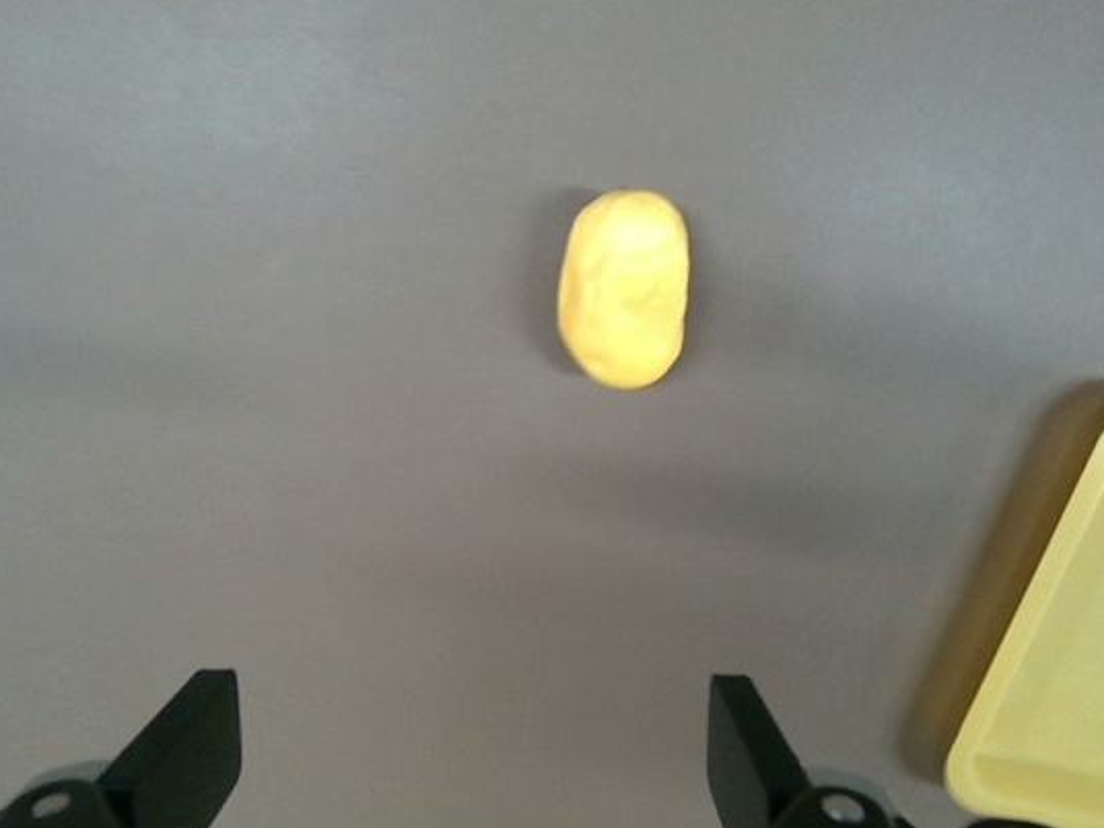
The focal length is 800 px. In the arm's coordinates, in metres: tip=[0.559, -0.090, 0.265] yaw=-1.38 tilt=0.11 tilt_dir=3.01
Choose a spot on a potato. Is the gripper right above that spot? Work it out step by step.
Potato: at (627, 289)
Going straight down, the gripper lands at: (523, 445)
Error right in the picture ≈ 0.050 m
Error up in the picture ≈ 0.083 m
Picture right, in the arm's axes = (cos(yaw), sin(yaw)) = (cos(-1.38), sin(-1.38)) = (0.190, -0.982)
Picture up, in the arm's axes = (-sin(yaw), cos(yaw)) = (0.982, 0.190)
Move = error right * picture right + error up * picture up = 0.050 * (0.190, -0.982) + 0.083 * (0.982, 0.190) = (0.091, -0.033) m
New position = tip + move = (0.559, -0.090) + (0.091, -0.033) = (0.650, -0.123) m
Distance to move = sqrt(0.091^2 + (-0.033)^2) = 0.097 m
Lined up (within 0.02 m)? 0.097 >= 0.02, so no
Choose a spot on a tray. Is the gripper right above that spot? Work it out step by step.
Tray: at (1080, 688)
Going straight down, the gripper lands at: (523, 445)
Error right in the picture ≈ 0.317 m
Error up in the picture ≈ -0.148 m
Picture right, in the arm's axes = (cos(yaw), sin(yaw)) = (cos(-1.38), sin(-1.38)) = (0.190, -0.982)
Picture up, in the arm's axes = (-sin(yaw), cos(yaw)) = (0.982, 0.190)
Move = error right * picture right + error up * picture up = 0.317 * (0.190, -0.982) + (-0.148) * (0.982, 0.190) = (-0.085, -0.339) m
New position = tip + move = (0.559, -0.090) + (-0.085, -0.339) = (0.474, -0.429) m
Distance to move = sqrt((-0.085)^2 + (-0.339)^2) = 0.349 m
Lined up (within 0.02 m)? 0.349 >= 0.02, so no
